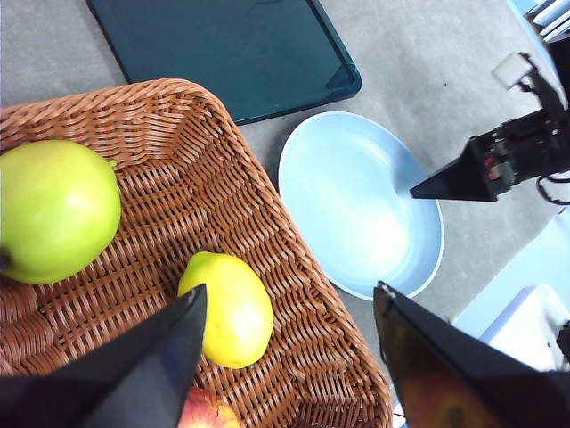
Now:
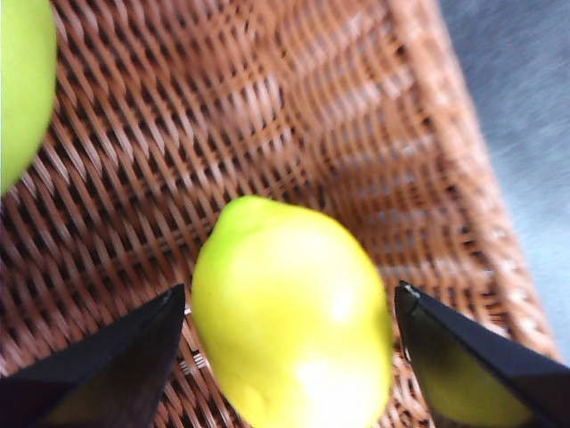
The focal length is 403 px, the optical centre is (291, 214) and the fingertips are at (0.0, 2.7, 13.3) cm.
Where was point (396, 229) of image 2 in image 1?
[270, 268]
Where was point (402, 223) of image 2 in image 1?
[271, 264]
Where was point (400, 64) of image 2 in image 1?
[258, 196]
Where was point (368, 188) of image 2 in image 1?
[255, 252]
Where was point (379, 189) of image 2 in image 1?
[260, 250]
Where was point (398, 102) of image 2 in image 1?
[259, 211]
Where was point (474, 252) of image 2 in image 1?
[301, 269]
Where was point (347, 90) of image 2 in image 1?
[238, 209]
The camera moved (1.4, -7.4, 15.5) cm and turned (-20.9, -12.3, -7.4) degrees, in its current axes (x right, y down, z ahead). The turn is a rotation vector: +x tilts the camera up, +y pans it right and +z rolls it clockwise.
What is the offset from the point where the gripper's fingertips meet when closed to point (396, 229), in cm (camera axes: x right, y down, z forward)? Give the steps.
Match in image 1: (270, 268)
Lens distortion: small
With the camera's turn undone = (270, 268) rotated by (20.9, 12.3, 7.4) degrees = (361, 121)
Shift in y = 121 - 229 = -108 px
Pixels from centre = 121 - 214 = -93 px
Depth = (focal length * move down - pixels from centre * move ahead) / shift = (403 * (-7.4) - (-93) * 15.5) / (-108) = (-2982.2 - (-1441.5)) / (-108) = -1540.7 / (-108) = 14.3 cm
Right of the camera = (x - centre x) * depth / focal length = (396 - 291) * 14.3 / 403 = 3.7 cm
Down from the camera = (y - centre y) * depth / focal length = (229 - 214) * 14.3 / 403 = 0.5 cm
From the fingertips = (right, down, depth) - fingertips = (3.7, 0.5, 14.3) - (0.0, 2.7, 13.3) = (3.7, -2.2, 1.0) cm
Between the fingers? no
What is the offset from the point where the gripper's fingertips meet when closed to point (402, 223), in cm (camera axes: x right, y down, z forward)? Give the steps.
Match in image 1: (271, 264)
Lens distortion: small
With the camera's turn undone = (271, 264) rotated by (20.9, 12.3, 7.4) degrees = (363, 117)
Shift in y = 117 - 223 = -106 px
Pixels from centre = 117 - 214 = -97 px
Depth = (focal length * move down - pixels from centre * move ahead) / shift = (403 * (-7.4) - (-97) * 15.5) / (-106) = (-2982.2 - (-1503.5)) / (-106) = -1478.7 / (-106) = 14.0 cm
Right of the camera = (x - centre x) * depth / focal length = (402 - 291) * 14.0 / 403 = 3.9 cm
Down from the camera = (y - centre y) * depth / focal length = (223 - 214) * 14.0 / 403 = 0.3 cm
From the fingertips = (right, down, depth) - fingertips = (3.9, 0.3, 14.0) - (0.0, 2.7, 13.3) = (3.9, -2.4, 0.7) cm
Between the fingers? no
